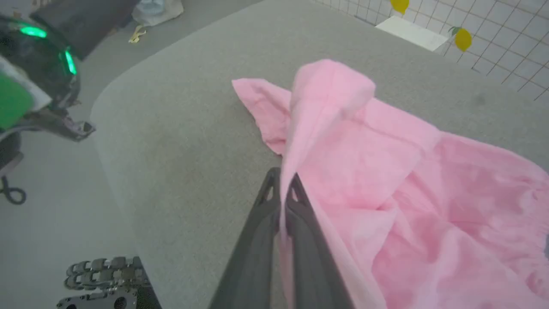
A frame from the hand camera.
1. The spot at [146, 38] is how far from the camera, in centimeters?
113.6 cm
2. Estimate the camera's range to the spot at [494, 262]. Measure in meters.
0.157 m
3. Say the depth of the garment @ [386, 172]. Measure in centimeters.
19.0 cm
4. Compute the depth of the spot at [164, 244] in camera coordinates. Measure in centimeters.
20.6 cm
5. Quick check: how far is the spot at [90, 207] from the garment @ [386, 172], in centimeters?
84.6 cm
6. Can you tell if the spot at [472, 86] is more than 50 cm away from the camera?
No
